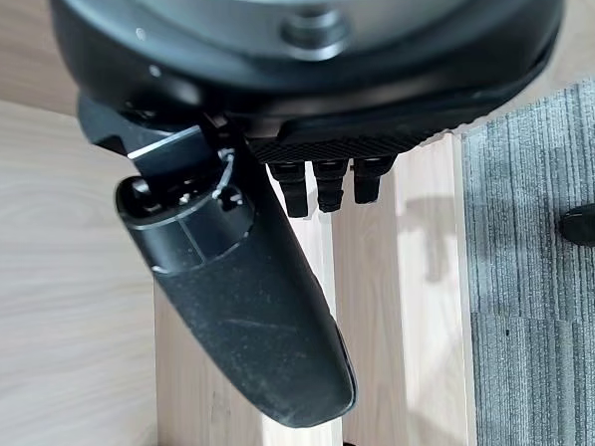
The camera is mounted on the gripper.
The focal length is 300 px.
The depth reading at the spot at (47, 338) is 0.353 metres.
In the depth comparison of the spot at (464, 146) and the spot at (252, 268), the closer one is the spot at (252, 268).
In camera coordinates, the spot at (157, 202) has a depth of 0.061 metres.
